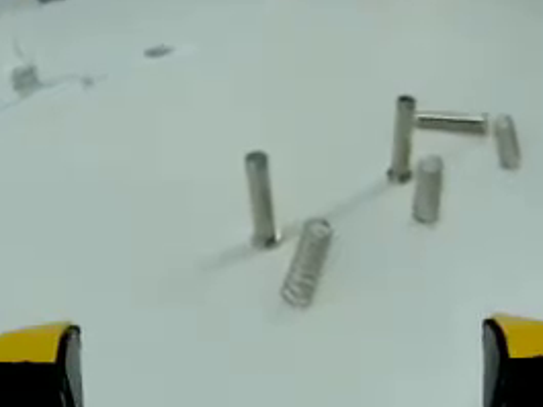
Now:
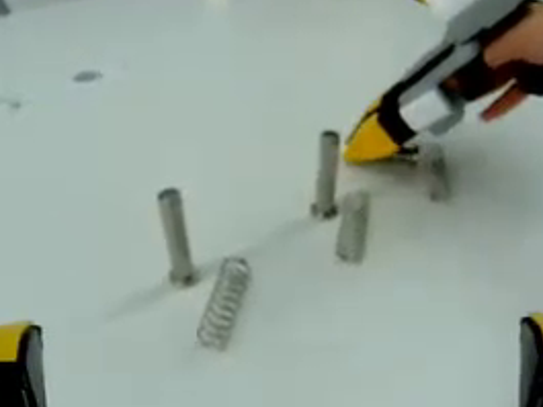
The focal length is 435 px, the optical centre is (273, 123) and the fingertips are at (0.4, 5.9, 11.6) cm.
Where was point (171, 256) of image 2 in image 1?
[254, 219]
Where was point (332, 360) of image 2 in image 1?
[412, 318]
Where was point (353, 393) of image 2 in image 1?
[431, 350]
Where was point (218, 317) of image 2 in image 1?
[301, 277]
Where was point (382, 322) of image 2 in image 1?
[457, 281]
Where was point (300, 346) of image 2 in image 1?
[380, 304]
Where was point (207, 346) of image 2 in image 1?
[292, 306]
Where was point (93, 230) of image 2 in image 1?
[173, 196]
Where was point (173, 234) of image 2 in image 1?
[257, 196]
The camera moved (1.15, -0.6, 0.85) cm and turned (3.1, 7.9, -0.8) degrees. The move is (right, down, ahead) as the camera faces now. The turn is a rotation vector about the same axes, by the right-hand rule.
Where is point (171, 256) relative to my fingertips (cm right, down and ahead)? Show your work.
Match in image 1: (254, 219)
Lens distortion: too large to triangulate
Depth by eye ≈ 21.3 cm
Right of the camera ≈ -5.3 cm
Down from the camera ≈ 6.9 cm
From the fingertips = (right, down, depth) − fingertips = (-5.3, 6.9, 21.3) − (0.4, 5.9, 11.6) = (-5.7, 1.0, 9.7) cm
Would the fingertips close on that exact spot? no
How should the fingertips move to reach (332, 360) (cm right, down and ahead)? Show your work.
Match in image 1: (412, 318)
Lens distortion: too large to triangulate
Depth by eye ≈ 17.8 cm
Right of the camera ≈ 2.7 cm
Down from the camera ≈ 11.0 cm
From the fingertips = (right, down, depth) − fingertips = (2.7, 11.0, 17.8) − (0.4, 5.9, 11.6) = (2.3, 5.1, 6.2) cm
Would the fingertips close on that exact spot? no
